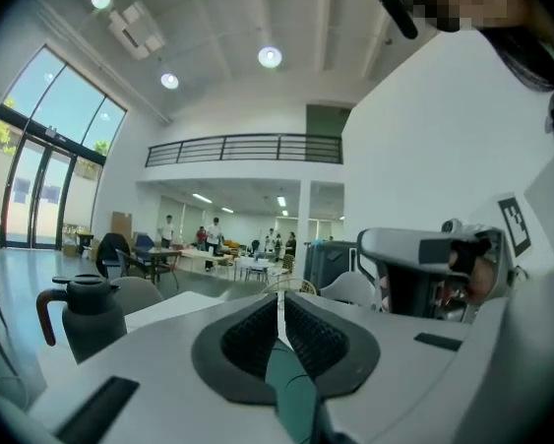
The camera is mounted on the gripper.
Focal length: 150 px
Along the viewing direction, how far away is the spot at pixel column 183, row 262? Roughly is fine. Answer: 14 ft
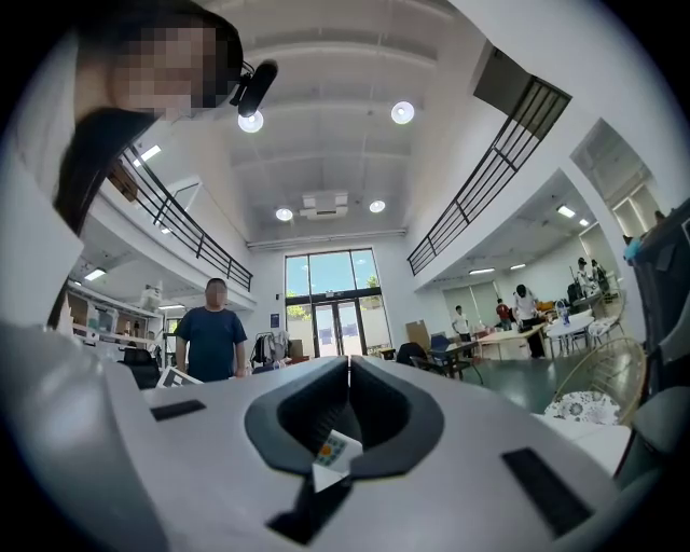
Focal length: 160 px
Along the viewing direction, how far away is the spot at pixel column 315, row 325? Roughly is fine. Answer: 17 ft
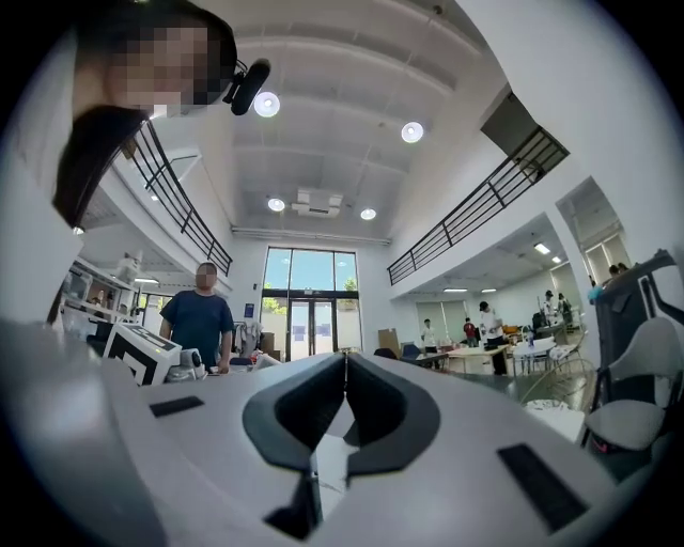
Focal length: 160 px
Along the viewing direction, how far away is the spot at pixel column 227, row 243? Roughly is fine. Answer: 15 ft
